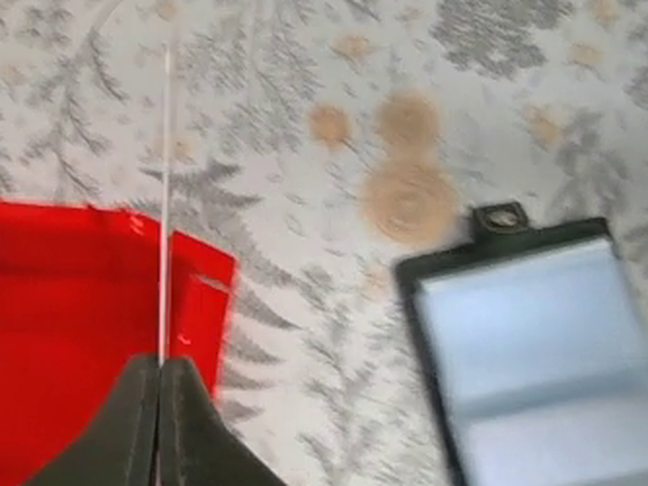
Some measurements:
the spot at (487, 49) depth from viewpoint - 45cm.
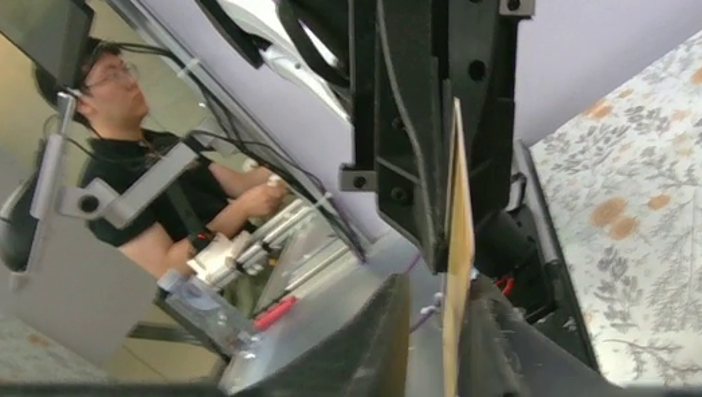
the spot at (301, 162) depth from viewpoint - 90cm.
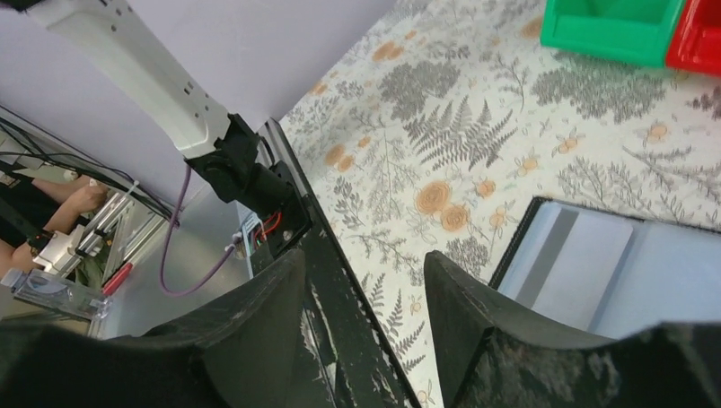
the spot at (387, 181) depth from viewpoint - 46cm.
